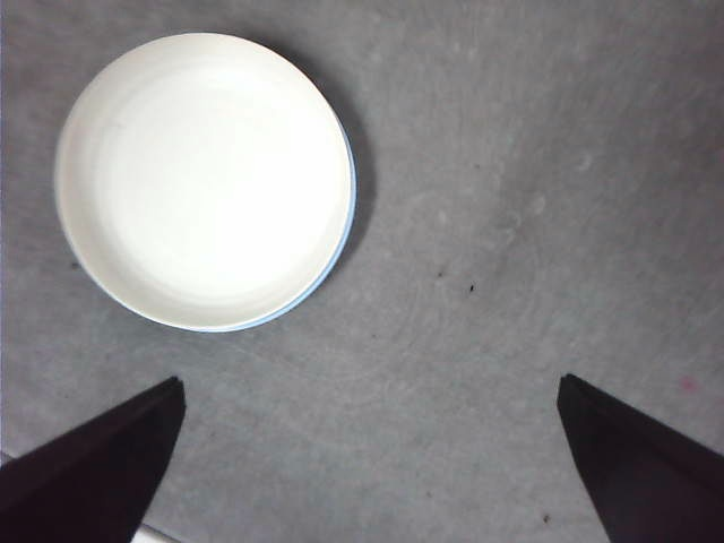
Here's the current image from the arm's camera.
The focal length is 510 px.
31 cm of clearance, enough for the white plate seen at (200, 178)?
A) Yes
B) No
A

